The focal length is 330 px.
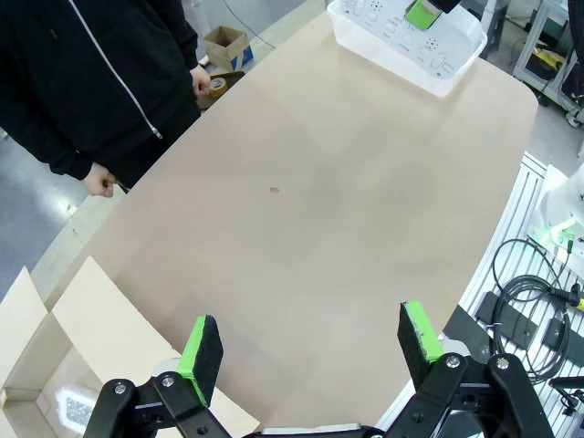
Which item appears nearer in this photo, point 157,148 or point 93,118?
point 93,118

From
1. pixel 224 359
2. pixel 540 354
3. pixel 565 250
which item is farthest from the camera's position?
pixel 565 250

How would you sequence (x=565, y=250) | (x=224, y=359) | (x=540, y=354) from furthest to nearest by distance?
(x=565, y=250), (x=540, y=354), (x=224, y=359)

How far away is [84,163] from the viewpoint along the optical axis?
25.41 inches

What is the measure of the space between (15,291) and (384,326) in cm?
63.2

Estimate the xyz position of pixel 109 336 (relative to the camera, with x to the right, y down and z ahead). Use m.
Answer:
(-0.248, 0.157, 0.387)

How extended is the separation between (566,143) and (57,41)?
8.013 ft

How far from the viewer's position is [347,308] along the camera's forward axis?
480 mm

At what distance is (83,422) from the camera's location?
0.385 m

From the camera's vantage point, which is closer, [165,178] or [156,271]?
[156,271]

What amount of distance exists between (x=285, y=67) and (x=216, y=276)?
0.479 metres

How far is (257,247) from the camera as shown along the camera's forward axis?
0.531 meters

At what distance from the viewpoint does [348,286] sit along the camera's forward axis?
49.2 centimetres

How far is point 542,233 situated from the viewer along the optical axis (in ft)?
1.995

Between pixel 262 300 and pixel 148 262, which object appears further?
pixel 148 262

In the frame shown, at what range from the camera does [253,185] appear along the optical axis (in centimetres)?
57.6

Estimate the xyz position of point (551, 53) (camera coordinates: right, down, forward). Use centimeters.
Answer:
(176.3, -114.0, 149.5)

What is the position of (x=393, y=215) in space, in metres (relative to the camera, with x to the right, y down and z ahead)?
(0.170, -0.010, 0.527)

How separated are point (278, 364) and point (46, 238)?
1.903 meters

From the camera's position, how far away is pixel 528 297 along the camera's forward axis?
56.8 cm

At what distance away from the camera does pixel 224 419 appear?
1.108 feet

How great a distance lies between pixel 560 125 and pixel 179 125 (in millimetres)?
2241

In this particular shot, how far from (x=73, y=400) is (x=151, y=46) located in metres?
0.687
